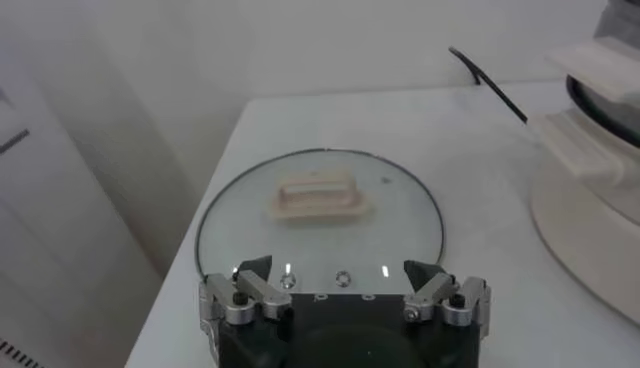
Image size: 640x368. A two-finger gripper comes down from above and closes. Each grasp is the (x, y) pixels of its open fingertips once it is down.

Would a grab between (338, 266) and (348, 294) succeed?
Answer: Yes

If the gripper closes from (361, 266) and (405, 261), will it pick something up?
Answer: No

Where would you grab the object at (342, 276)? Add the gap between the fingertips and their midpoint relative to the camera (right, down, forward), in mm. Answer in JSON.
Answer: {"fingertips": [[323, 280], [363, 279]], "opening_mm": 38, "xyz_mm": [20, 90, 313]}

